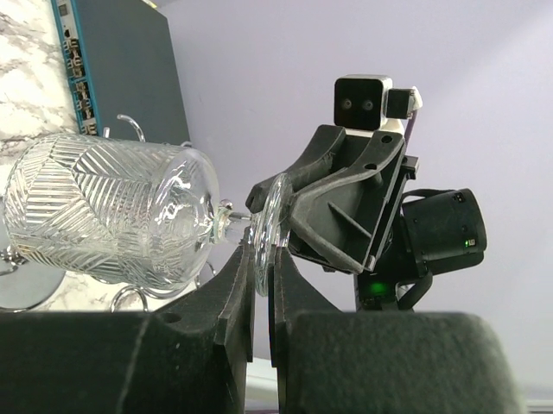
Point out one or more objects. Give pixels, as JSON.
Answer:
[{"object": "wine glass", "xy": [104, 211]}]

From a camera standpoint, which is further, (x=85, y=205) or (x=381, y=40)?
(x=381, y=40)

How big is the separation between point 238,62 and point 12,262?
0.63m

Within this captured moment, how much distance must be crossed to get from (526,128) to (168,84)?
74.6 centimetres

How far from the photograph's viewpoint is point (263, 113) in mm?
803

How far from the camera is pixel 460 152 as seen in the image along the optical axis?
0.68 metres

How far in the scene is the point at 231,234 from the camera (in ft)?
0.50

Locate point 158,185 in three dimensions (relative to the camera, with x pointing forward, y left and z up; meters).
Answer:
(0.135, 0.048, 0.010)

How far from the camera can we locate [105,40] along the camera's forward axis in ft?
1.91

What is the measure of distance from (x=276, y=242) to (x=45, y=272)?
43.2 cm

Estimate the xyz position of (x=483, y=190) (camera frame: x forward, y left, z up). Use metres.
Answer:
(0.672, -0.408, 0.042)

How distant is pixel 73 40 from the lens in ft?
1.75

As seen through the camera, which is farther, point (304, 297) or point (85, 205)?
point (85, 205)

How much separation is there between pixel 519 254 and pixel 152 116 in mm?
781

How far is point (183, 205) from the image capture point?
0.464 feet

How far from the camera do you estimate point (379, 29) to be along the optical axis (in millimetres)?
719

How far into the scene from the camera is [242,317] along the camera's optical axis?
3.15 inches

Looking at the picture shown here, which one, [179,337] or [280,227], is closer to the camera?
[179,337]
